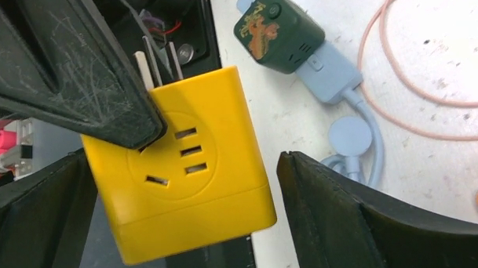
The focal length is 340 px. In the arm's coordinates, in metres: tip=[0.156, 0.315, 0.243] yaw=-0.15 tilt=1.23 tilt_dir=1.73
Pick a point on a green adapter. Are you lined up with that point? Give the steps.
Green adapter: at (278, 32)
Where the gripper would land if lowered vertically: (189, 155)
Gap right in the image ≈ -0.023 m (measured parallel to the ground, though from here the point appears right of the landing spot)
Gap up in the image ≈ 0.126 m
Image right, in the arm's axes = (cos(yaw), sin(yaw)) = (cos(-0.15), sin(-0.15)) = (0.989, -0.149)
Image up, in the arm's axes = (-sin(yaw), cos(yaw)) = (0.149, 0.989)
Move = gap right × image right + gap up × image up = -0.023 × (0.989, -0.149) + 0.126 × (0.149, 0.989) = (-0.004, 0.128) m
Goal = tip + move = (0.156, 0.315) + (-0.004, 0.128) = (0.152, 0.443) m
Distance to move = √((-0.004)² + 0.128²) = 0.128 m
Lined up (within 0.02 m)? 0.128 ≥ 0.02, so no
